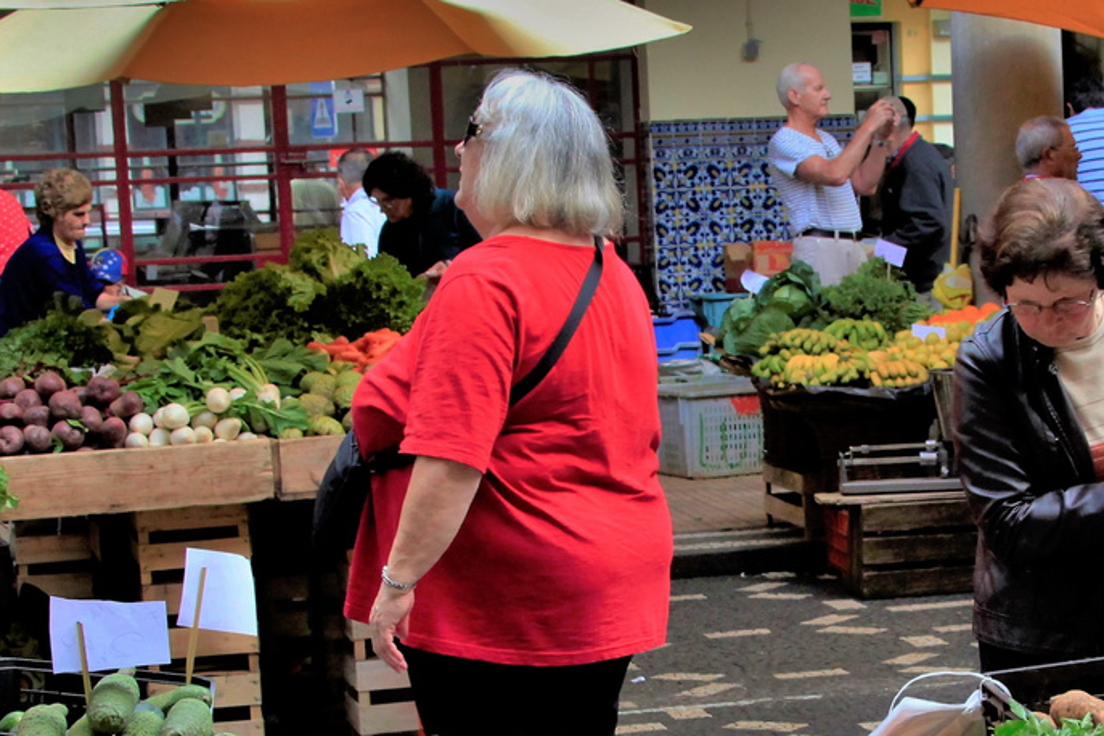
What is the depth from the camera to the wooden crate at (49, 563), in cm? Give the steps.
Edges: (12, 557), (98, 557)
Actual size parallel to the image plane ≈ 31.3 cm
Size in the image = 98 - 12 = 86 px
Focal length ≈ 2110 px
Depth = focal length · actual size / size in the image = 2110 · 31.3 / 86 = 767.9 cm
